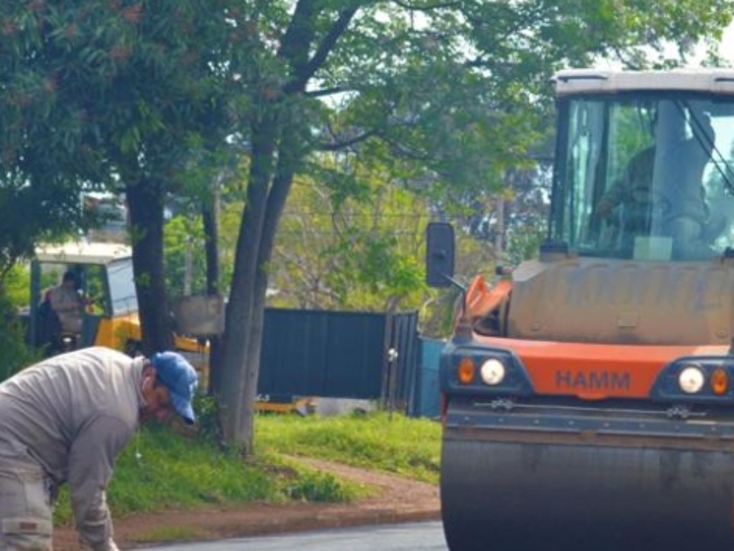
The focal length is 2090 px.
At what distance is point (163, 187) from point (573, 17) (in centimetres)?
465

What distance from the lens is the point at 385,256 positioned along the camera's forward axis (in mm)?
24034

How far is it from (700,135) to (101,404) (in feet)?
20.7

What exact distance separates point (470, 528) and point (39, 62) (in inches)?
336

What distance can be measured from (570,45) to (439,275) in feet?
30.1

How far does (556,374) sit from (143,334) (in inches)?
483

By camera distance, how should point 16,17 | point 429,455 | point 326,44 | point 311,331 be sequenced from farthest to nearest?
1. point 311,331
2. point 429,455
3. point 326,44
4. point 16,17

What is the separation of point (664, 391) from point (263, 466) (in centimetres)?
1207

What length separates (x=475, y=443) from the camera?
1238 centimetres

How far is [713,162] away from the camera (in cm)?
1366

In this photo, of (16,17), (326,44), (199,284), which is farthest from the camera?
(199,284)

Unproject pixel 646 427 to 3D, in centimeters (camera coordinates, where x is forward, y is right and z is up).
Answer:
(1199, 161, -88)

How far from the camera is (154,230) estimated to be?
23.2 metres

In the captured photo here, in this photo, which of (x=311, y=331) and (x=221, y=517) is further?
(x=311, y=331)

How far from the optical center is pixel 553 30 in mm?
22115

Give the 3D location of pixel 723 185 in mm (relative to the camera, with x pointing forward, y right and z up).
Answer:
(13617, 2339, 591)

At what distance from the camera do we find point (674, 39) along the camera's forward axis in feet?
77.3

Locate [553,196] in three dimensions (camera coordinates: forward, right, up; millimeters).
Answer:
(13956, 1246, 530)

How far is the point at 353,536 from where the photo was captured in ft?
61.8

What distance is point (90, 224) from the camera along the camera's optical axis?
2194 cm

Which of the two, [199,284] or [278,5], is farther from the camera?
[199,284]

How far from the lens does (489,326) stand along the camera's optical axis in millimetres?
13076
